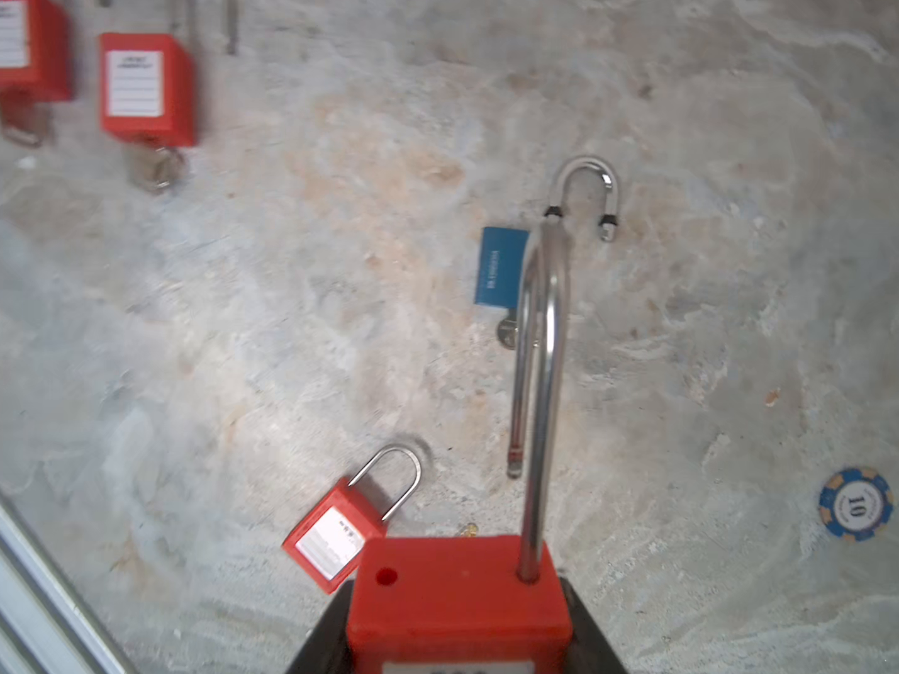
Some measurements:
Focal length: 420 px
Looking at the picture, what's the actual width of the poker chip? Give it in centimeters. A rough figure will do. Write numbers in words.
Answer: four centimetres
